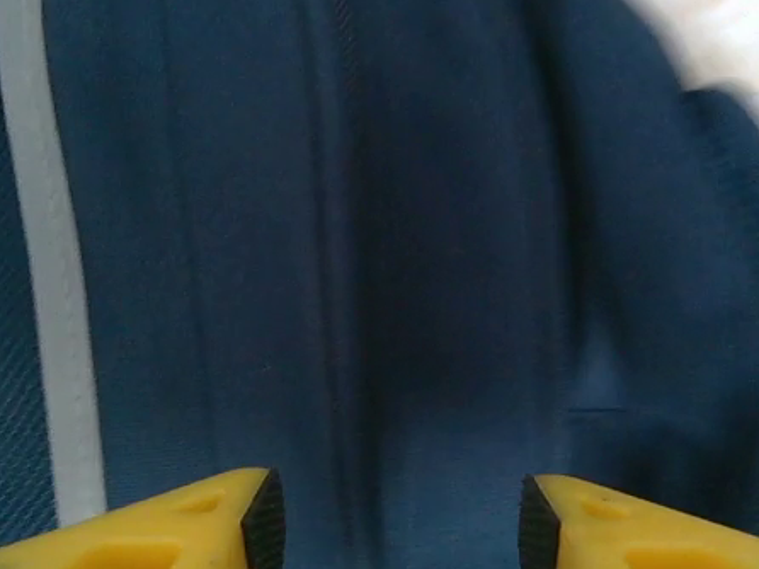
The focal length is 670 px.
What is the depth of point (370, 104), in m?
0.176
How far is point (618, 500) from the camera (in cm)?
8.1
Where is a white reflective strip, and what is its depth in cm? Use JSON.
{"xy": [28, 160], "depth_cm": 16.4}
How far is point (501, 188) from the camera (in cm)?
17.5
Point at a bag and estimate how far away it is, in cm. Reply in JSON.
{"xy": [433, 208], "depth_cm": 17.5}
